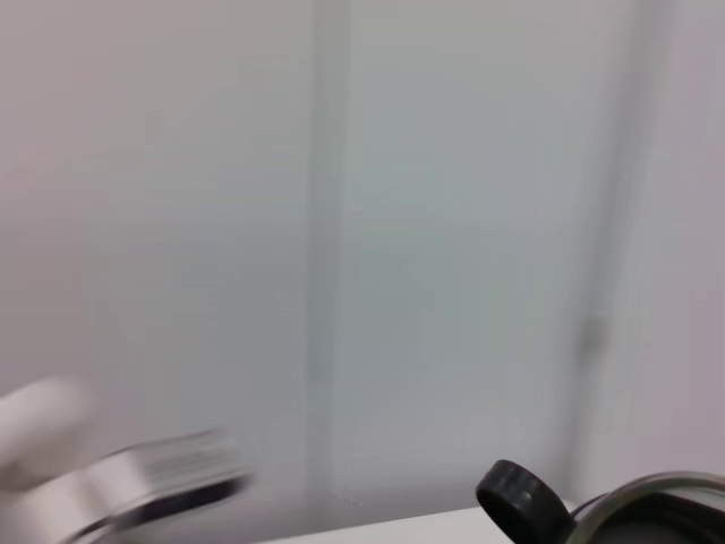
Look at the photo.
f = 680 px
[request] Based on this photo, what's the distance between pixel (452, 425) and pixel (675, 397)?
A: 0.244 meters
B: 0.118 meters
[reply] A
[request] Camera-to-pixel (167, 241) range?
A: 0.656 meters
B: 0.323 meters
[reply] A
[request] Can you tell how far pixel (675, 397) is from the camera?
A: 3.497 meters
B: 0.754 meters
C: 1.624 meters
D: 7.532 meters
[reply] B
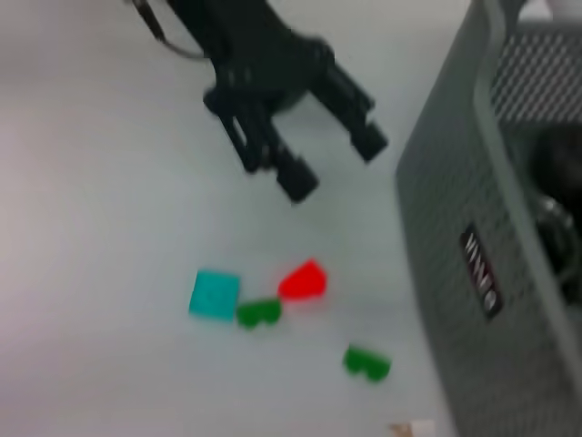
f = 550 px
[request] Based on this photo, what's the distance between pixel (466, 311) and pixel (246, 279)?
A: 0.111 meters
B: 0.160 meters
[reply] B
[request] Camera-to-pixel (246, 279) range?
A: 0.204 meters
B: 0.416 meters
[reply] B
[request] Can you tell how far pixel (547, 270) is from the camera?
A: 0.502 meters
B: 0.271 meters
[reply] B
